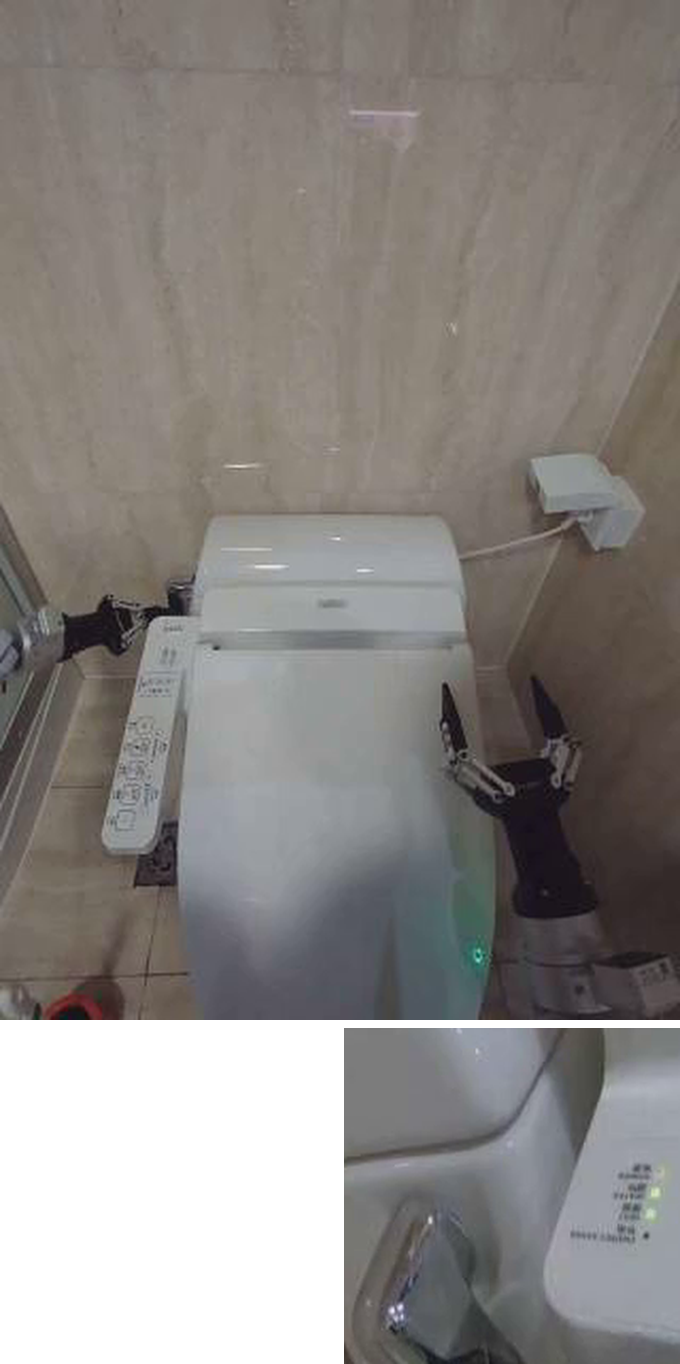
the spot at (485, 1096) further from lens than the spot at (648, 1214)
Write 1 for yes and 0 for no.
1
Is the spot at (388, 1177) set back farther from the camera than the spot at (655, 1067)? Write 1 for yes and 0 for no.
1
In this picture, how far from the camera is the chrome flush lever at (429, 1285)?
~0.262 m
Check whether the distance from the camera to the spot at (508, 1052) is below 0.5 m. Write 1 for yes and 0 for no.
1
Along the viewing direction, how far away is the spot at (559, 1118)?
~0.271 m
Check: the spot at (444, 1057) nearer than 0.1 m to camera? Write 1 for yes and 0 for no.
0
